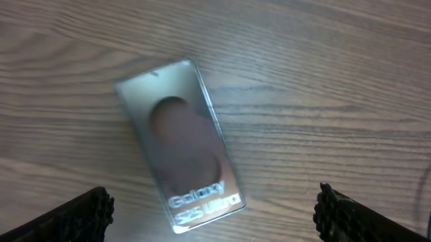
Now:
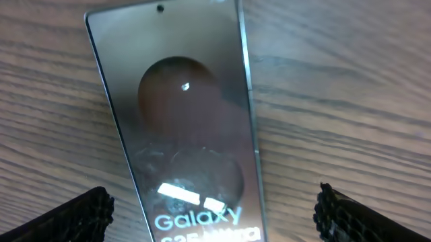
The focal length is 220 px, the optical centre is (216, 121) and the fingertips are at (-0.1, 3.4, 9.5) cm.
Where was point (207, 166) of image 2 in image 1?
[196, 158]
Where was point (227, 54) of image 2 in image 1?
[195, 91]
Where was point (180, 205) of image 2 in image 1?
[184, 187]
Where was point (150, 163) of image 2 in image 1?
[162, 163]
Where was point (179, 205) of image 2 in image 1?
[183, 188]
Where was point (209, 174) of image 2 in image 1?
[198, 163]
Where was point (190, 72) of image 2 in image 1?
[176, 104]
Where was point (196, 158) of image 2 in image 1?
[188, 155]
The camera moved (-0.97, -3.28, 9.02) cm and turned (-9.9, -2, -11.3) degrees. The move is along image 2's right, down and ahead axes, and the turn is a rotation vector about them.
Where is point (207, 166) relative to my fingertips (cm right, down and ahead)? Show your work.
Match in image 1: (196, 158)
Lens distortion: small
With the camera's turn undone = (196, 158) rotated by (9.9, 2, 11.3) degrees = (201, 116)
Disparity in y = 116 - 166 = -50 px
Pixels from centre = 116 - 121 = -5 px
Depth = (focal length × move down - pixels from centre × move ahead) / disparity = (220 × (-3.28) - (-5) × 9.02) / (-50) = (-721.6 - (-45.1)) / (-50) = -676.5 / (-50) = 13.5 cm
Right of the camera = (x - centre x) × depth / focal length = (207 - 216) × 13.5 / 220 = -0.6 cm
Down from the camera = (y - centre y) × depth / focal length = (166 - 121) × 13.5 / 220 = 2.8 cm
From the fingertips = (right, down, depth) - fingertips = (-0.6, 2.8, 13.5) - (-0.1, 3.4, 9.5) = (-0.5, -0.6, 4.0) cm
Between the fingers? no
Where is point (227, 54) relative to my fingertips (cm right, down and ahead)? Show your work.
Match in image 1: (195, 91)
Lens distortion: small
With the camera's turn undone = (195, 91) rotated by (9.9, 2, 11.3) degrees = (212, 48)
Disparity in x = 212 - 227 = -15 px
Pixels from centre = 212 - 216 = -4 px
Depth = (focal length × move right - pixels from centre × move ahead) / disparity = (220 × (-0.97) - (-4) × 9.02) / (-15) = (-213.4 - (-36.08)) / (-15) = -177.32 / (-15) = 11.8 cm
Right of the camera = (x - centre x) × depth / focal length = (227 - 216) × 11.8 / 220 = 0.6 cm
Down from the camera = (y - centre y) × depth / focal length = (54 - 121) × 11.8 / 220 = -3.6 cm
From the fingertips = (right, down, depth) - fingertips = (0.6, -3.6, 11.8) - (-0.1, 3.4, 9.5) = (0.7, -7.0, 2.3) cm
Between the fingers? no
